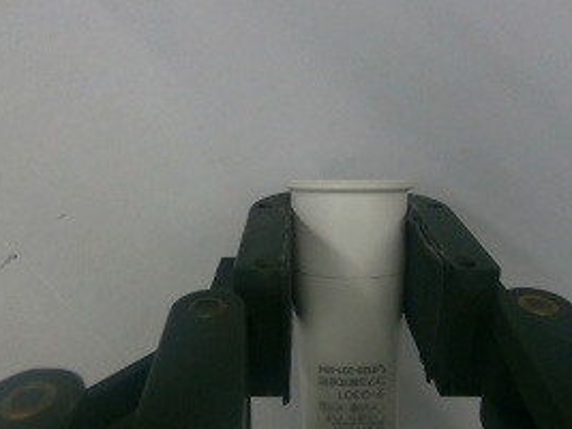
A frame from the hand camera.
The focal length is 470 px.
Q: depth of point <268, 297>
[cm]
A: Approximately 7.3 cm
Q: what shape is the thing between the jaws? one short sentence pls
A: It's roughly cylindrical with a thin rim at the top end.
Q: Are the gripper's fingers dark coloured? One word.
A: Yes
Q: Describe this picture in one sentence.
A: A dark robot gripper is holding a white tube-like container with small printed text, against a plain pale grey background.
Q: So how far away from us is the white tube at <348, 271> in this picture (cm)?
A: Approximately 8.8 cm
